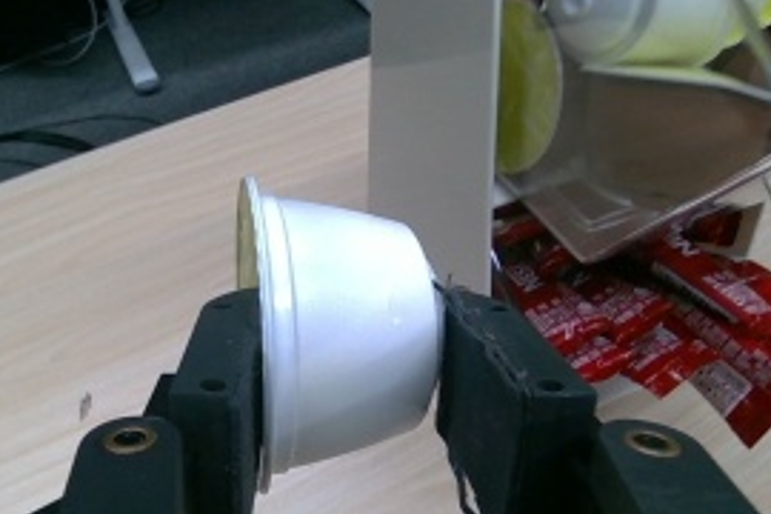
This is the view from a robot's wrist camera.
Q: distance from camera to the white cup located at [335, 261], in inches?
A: 4 inches.
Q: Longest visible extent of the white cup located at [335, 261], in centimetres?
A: 4 centimetres.
